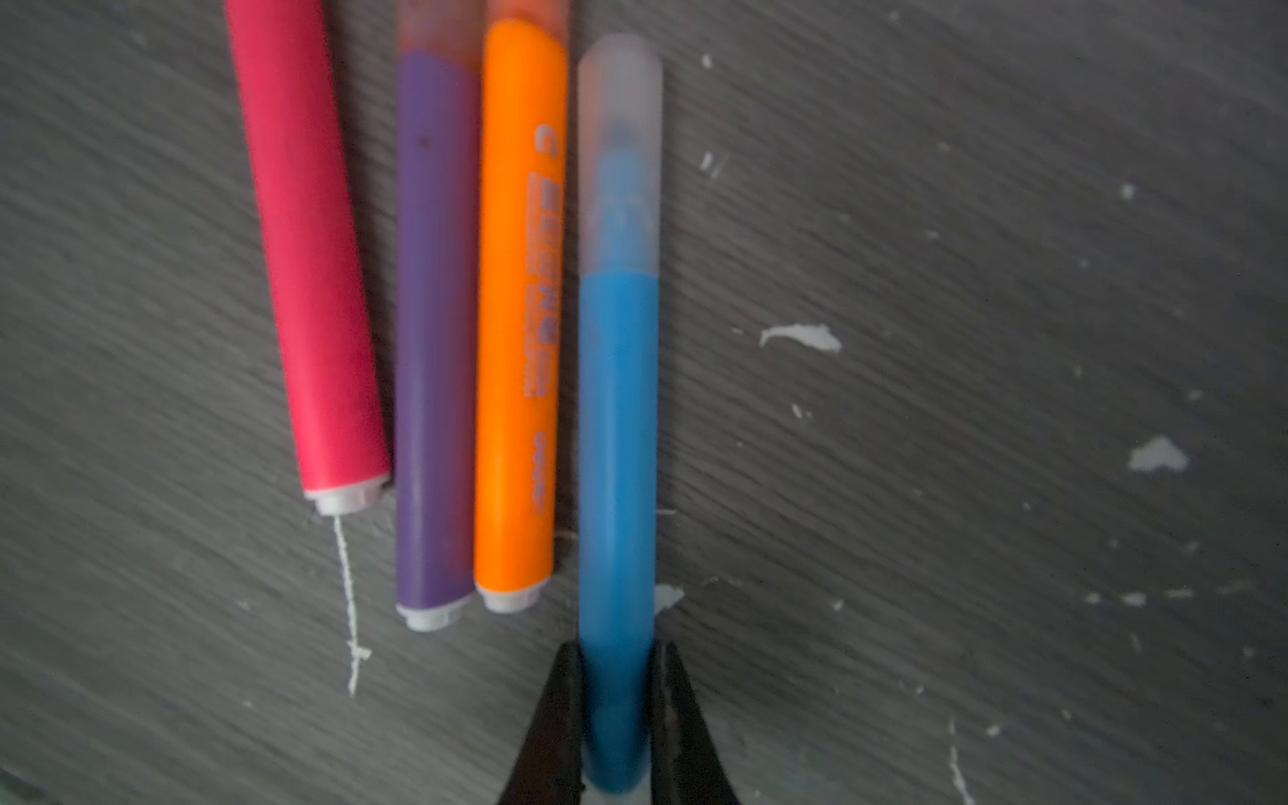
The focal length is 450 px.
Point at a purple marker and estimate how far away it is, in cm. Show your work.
Pixel: (440, 26)
Endpoints: (397, 315), (476, 315)
Size in the image = 476 - 397 = 79 px
Real size ~ 1.4 cm
Depth = focal length * real size / size in the image = 450 * 1.4 / 79 = 8.0 cm
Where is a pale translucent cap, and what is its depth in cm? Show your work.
Pixel: (619, 71)
Endpoints: (578, 154), (661, 155)
Size in the image = sqrt((661 - 578)**2 + (155 - 154)**2) = 83 px
Real size ~ 1.5 cm
Depth = focal length * real size / size in the image = 450 * 1.5 / 83 = 8.1 cm
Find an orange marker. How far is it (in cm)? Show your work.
Pixel: (525, 48)
Endpoints: (479, 305), (559, 307)
Size in the image = sqrt((559 - 479)**2 + (307 - 305)**2) = 80 px
Real size ~ 1.4 cm
Depth = focal length * real size / size in the image = 450 * 1.4 / 80 = 7.9 cm
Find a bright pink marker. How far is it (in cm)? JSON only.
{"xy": [275, 29], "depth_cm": 7.9}
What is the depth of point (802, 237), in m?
0.090
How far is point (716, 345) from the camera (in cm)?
9.3
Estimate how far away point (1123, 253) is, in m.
0.087
